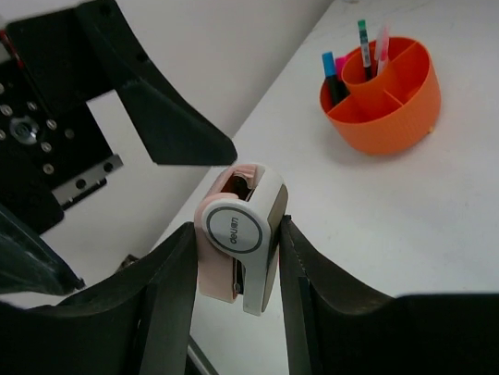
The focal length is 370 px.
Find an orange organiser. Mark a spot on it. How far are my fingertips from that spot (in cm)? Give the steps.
Where the fingertips would meet: at (239, 228), depth ≈ 14.9 cm
Orange organiser: at (391, 111), depth ≈ 47.2 cm
Ahead = object depth − fingertip depth = 47.2 − 14.9 = 32.3 cm
Right of the fingertips ≈ 18.6 cm
Down from the fingertips ≈ -11.0 cm
Total distance = √(ahead² + right² + down²) = √(32.3² + 18.6² + (-11.0)²) = 38.9 cm
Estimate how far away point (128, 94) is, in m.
0.21
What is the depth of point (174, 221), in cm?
73.3
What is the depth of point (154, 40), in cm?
64.1
